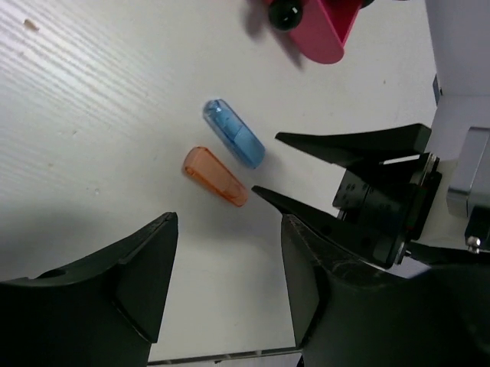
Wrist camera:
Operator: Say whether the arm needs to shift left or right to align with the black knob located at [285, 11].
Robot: The answer is right.
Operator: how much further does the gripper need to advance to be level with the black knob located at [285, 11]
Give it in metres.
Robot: 0.198 m in the pointing direction.
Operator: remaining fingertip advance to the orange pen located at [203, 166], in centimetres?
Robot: Roughly 9.6 cm.
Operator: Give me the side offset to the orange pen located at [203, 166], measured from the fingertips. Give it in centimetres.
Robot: 2.6 cm to the left, approximately.
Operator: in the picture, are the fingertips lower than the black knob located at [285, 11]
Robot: Yes.
